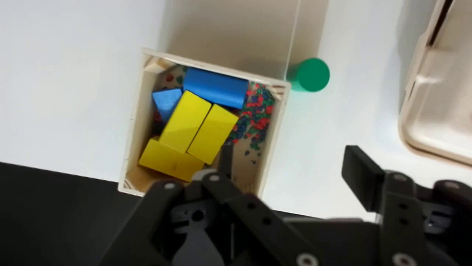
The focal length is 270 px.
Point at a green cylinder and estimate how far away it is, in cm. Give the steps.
Pixel: (313, 75)
Edge pixels: (302, 61), (315, 92)
Size in pixels = sqrt((315 - 302)^2 + (92 - 61)^2) = 34 px
Physical size ≈ 3.3 cm
Distance from the camera = focal length * physical size / size in pixels = 270 * 3.3 / 34 = 26.2 cm
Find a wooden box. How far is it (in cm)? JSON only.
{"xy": [271, 140], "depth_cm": 26.6}
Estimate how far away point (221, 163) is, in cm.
13.6
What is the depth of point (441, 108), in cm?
25.0
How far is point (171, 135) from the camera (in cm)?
27.0
